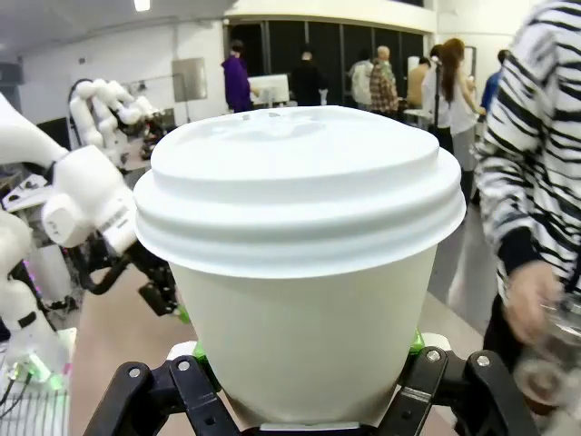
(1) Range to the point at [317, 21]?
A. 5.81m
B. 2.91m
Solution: A. 5.81m
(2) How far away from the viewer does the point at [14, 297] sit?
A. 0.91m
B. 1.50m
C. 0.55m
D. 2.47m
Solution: C. 0.55m
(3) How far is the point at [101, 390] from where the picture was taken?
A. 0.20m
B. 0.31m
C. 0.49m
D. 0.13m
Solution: C. 0.49m
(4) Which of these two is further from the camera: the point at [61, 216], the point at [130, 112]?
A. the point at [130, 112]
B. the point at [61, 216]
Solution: A. the point at [130, 112]
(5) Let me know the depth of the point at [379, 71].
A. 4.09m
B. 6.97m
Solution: A. 4.09m
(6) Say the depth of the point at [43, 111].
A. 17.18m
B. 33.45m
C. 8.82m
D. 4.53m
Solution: D. 4.53m
